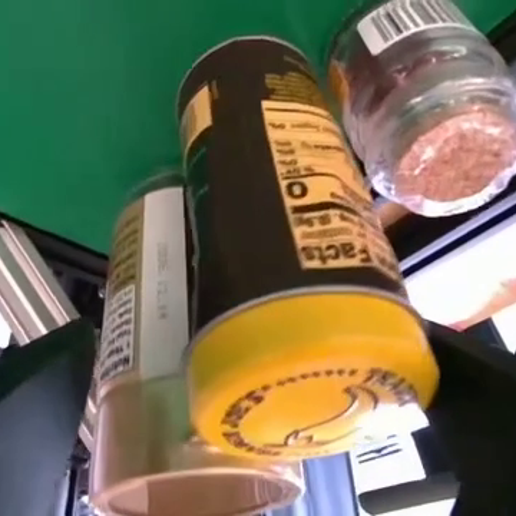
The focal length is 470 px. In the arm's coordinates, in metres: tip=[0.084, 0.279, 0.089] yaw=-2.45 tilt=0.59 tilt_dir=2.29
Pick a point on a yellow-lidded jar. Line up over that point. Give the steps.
Yellow-lidded jar: pixel (288, 251)
Going straight down, the gripper lands at: (241, 111)
Error right in the picture ≈ 0.004 m
Error up in the picture ≈ 0.025 m, ignoring height (the point only appears below the landing spot because of the viewpoint)
Picture right, in the arm's axes = (cos(yaw), sin(yaw)) = (cos(-2.45), sin(-2.45)) = (-0.770, -0.638)
Picture up, in the arm's axes = (-sin(yaw), cos(yaw)) = (0.638, -0.770)
Move = error right × picture right + error up × picture up = 0.004 × (-0.770, -0.638) + 0.025 × (0.638, -0.770) = (0.013, -0.022) m
New position = tip + move = (0.084, 0.279) + (0.013, -0.022) = (0.097, 0.257) m
Distance to move = √(0.013² + (-0.022)²) = 0.026 m
Lined up before moving (within 0.02 m)? 0.026 ≥ 0.02, so no
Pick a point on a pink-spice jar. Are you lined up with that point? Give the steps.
Pink-spice jar: pixel (435, 105)
Going straight down, the gripper lands at: (241, 111)
Error right in the picture ≈ 0.041 m
Error up in the picture ≈ 0.034 m
Picture right, in the arm's axes = (cos(yaw), sin(yaw)) = (cos(-2.45), sin(-2.45)) = (-0.770, -0.638)
Picture up, in the arm's axes = (-sin(yaw), cos(yaw)) = (0.638, -0.770)
Move = error right × picture right + error up × picture up = 0.041 × (-0.770, -0.638) + 0.034 × (0.638, -0.770) = (-0.010, -0.052) m
New position = tip + move = (0.084, 0.279) + (-0.010, -0.052) = (0.074, 0.227) m
Distance to move = √((-0.010)² + (-0.052)²) = 0.053 m
Lined up (within 0.02 m)? 0.053 ≥ 0.02, so no
